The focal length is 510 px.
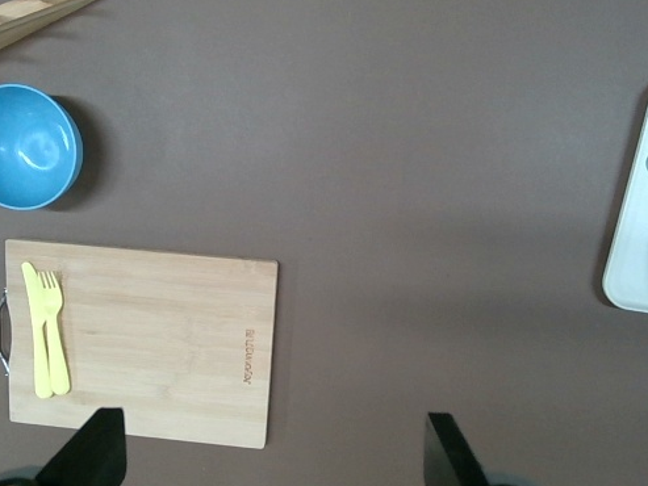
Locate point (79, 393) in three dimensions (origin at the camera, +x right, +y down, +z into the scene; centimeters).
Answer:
(-30.7, 18.9, 62.5)

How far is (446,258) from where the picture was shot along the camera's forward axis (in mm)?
605

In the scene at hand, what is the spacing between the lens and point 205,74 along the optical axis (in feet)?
1.894

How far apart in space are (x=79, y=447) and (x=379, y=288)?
1.655 feet

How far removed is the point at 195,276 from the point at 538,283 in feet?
1.331

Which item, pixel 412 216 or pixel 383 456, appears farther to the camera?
pixel 383 456

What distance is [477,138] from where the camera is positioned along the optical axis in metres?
0.585

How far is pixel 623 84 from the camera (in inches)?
22.62

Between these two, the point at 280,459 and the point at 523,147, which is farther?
the point at 280,459

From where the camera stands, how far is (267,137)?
587mm

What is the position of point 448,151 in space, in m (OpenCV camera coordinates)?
(0.142, -0.104, 0.587)

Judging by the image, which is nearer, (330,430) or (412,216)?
(412,216)

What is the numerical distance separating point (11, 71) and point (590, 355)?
2.509 ft

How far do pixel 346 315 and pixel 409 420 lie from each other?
157mm

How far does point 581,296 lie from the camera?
1.999ft

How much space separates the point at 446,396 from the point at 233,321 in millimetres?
277

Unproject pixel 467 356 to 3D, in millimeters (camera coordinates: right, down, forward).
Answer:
(173, 138, 621)

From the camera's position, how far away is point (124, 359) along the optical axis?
0.616 metres

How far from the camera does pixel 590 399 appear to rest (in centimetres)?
62.6

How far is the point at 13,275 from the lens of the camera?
60.5cm

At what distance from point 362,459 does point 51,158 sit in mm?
524
